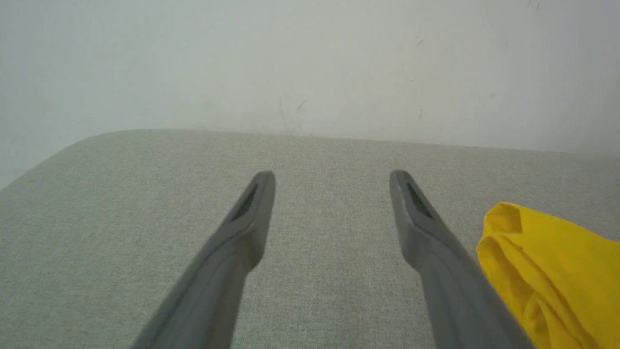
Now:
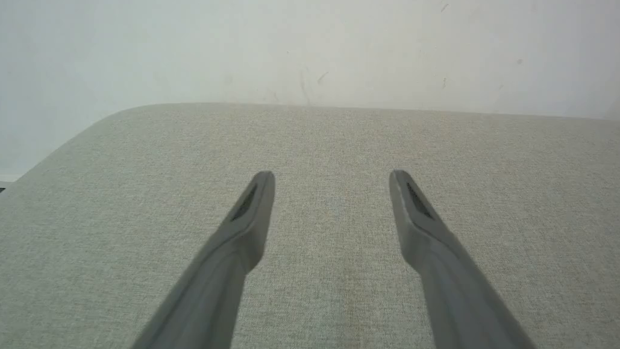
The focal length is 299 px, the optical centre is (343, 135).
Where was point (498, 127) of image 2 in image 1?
[467, 163]
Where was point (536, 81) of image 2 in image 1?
[509, 114]
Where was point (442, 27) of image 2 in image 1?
[418, 62]
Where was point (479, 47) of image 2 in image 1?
[453, 81]
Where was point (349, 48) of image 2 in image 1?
[327, 79]
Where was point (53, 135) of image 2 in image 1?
[26, 156]
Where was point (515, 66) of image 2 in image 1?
[489, 100]
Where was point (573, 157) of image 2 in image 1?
[537, 196]
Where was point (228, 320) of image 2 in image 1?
on the gripper
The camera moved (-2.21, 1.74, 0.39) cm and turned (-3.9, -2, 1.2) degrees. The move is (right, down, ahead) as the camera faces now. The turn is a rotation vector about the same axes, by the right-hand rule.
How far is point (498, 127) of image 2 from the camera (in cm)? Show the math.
Same point in image 1: (467, 163)
Lens distortion: small
With the camera's turn undone = (467, 163) rotated by (3.9, 2, -1.2) degrees = (479, 140)
Disparity in x = 479 - 498 = -19 px
Pixels from centre = 479 - 343 = 136 px
Depth = (focal length · move right - pixels from centre · move ahead) / disparity = (299 · (-2.21) - 136 · 0.39) / (-19) = (-660.79 - 53.04) / (-19) = -713.83 / (-19) = 37.6 cm
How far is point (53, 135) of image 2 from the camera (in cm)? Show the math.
Same point in image 1: (26, 156)
Lens distortion: too large to triangulate
Estimated depth ≈ 67.1 cm
